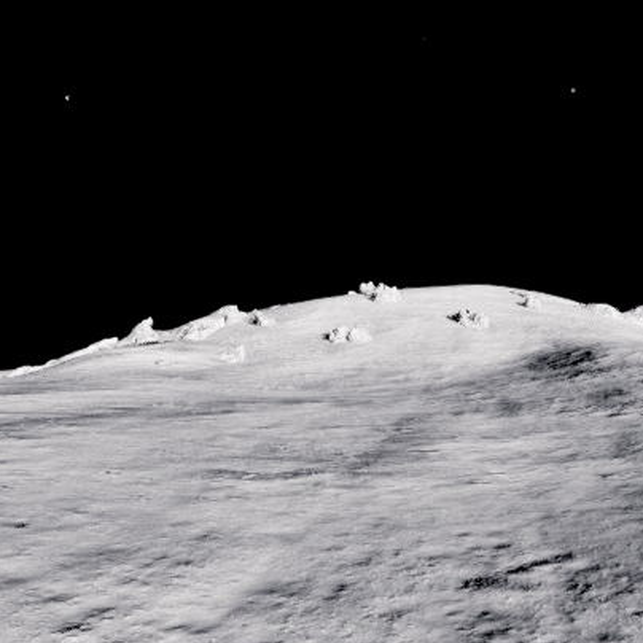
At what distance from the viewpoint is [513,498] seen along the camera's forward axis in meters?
15.0

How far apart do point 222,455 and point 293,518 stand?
293 inches

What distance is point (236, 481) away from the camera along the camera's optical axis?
16.8 metres

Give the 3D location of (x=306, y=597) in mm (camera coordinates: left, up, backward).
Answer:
(288, -5367, -9222)

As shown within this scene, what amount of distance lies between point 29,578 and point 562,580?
10.7 metres

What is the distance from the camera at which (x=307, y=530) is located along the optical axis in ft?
41.7

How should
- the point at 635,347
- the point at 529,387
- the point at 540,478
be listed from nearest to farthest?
the point at 540,478 < the point at 529,387 < the point at 635,347

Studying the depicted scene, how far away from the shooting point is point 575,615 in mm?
8376

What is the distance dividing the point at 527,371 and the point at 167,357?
45.8 m

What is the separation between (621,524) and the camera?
40.7 feet

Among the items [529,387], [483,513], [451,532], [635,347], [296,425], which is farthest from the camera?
[635,347]

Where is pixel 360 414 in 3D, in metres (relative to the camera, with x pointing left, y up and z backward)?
(-2.59, -6.43, -33.17)

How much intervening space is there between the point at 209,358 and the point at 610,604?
219 feet

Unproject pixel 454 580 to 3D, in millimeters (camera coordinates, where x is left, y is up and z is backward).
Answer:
(-2710, -5327, -9820)

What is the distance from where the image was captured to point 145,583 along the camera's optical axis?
31.7 feet

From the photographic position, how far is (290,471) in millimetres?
18252

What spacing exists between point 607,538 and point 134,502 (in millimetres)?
12540

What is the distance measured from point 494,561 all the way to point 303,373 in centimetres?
5610

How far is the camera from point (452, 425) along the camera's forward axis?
27.9m

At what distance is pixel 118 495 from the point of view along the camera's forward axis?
14.8 metres

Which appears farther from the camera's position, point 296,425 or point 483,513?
point 296,425

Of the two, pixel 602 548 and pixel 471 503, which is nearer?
pixel 602 548

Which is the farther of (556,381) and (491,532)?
(556,381)
